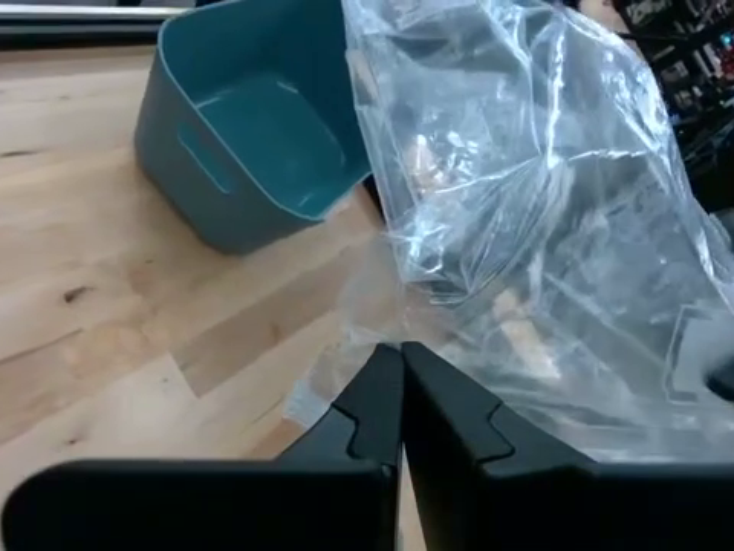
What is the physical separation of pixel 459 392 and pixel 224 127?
1.616 ft

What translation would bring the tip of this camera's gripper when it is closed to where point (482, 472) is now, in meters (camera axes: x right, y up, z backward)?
(0.005, -0.003, 0.053)

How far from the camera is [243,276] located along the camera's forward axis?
46.4cm

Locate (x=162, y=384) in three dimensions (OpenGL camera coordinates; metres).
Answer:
(-0.159, -0.085, -0.380)

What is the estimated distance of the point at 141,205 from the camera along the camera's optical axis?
16.59 inches

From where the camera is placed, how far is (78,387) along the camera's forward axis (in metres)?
0.34

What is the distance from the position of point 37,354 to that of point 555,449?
370 mm

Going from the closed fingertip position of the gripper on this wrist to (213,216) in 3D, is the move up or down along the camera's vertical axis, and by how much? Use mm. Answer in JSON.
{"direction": "up", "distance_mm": 69}

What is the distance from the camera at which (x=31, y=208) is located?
363mm

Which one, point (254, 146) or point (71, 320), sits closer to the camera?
point (71, 320)

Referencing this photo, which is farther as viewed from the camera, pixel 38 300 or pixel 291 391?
pixel 291 391

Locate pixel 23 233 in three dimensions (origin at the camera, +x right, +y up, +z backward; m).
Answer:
(-0.250, 0.031, -0.354)

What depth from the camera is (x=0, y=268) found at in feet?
1.10

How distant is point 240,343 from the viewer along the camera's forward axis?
1.436 ft

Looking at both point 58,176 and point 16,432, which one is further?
point 58,176

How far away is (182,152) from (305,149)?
0.709 ft

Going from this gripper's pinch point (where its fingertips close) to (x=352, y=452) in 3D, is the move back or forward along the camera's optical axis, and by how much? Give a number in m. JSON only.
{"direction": "back", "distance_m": 0.049}

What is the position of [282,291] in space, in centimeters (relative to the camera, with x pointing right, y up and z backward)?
(-8.4, -1.6, -48.8)

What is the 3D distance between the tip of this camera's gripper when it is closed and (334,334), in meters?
0.40

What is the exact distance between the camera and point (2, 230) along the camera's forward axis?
0.34 m

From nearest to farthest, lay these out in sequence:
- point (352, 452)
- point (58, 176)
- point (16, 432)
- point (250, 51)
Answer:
point (352, 452)
point (16, 432)
point (58, 176)
point (250, 51)

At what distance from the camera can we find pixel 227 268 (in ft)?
1.50

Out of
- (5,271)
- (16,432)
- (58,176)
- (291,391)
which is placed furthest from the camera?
(291,391)

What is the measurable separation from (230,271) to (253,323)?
0.173ft

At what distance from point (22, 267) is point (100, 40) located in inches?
9.20

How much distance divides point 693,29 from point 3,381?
10.346 feet

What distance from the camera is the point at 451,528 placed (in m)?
0.07
